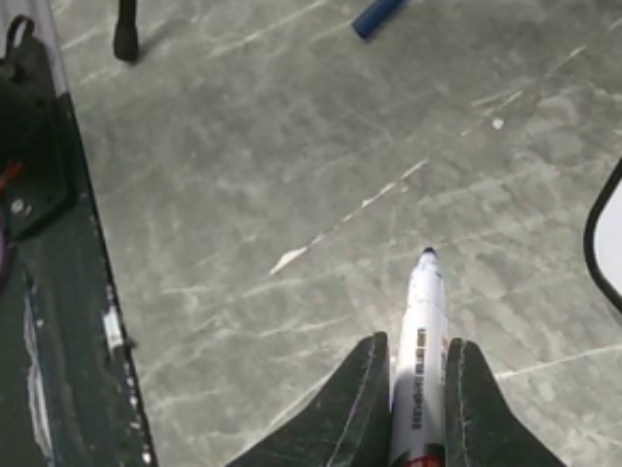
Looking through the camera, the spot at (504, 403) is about 11.0 centimetres away.
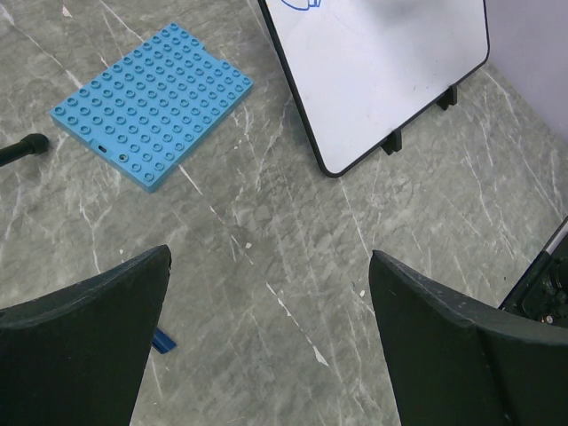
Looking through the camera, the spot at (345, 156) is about 42.1 centimetres away.
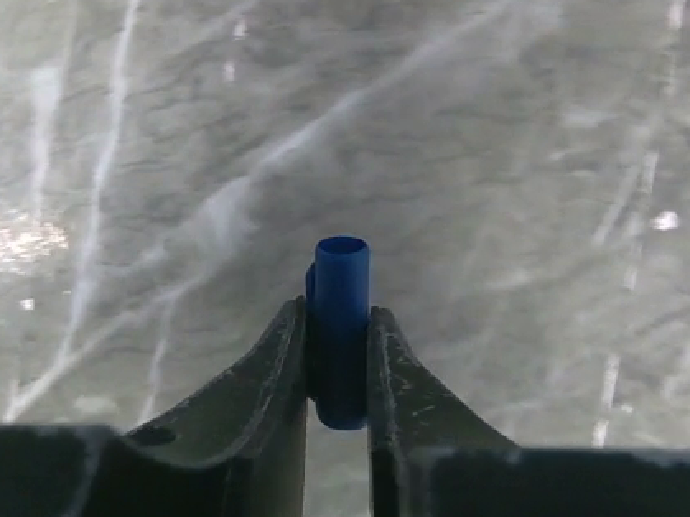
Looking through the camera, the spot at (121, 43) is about 13.0 centimetres away.
